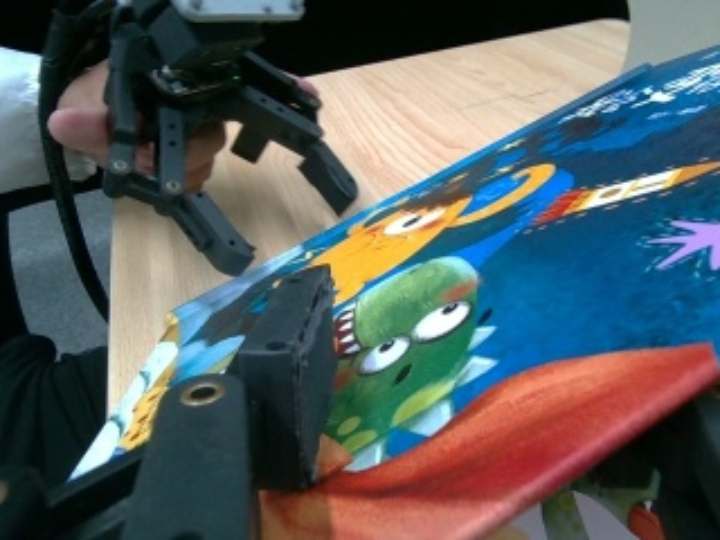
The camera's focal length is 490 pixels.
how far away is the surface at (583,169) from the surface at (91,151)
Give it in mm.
240 millimeters
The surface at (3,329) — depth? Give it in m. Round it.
0.44 meters
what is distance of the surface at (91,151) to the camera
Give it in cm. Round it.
26 centimeters
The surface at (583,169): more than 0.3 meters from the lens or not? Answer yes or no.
no
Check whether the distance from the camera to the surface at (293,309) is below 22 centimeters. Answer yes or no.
yes
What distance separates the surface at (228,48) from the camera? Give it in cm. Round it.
23 centimeters
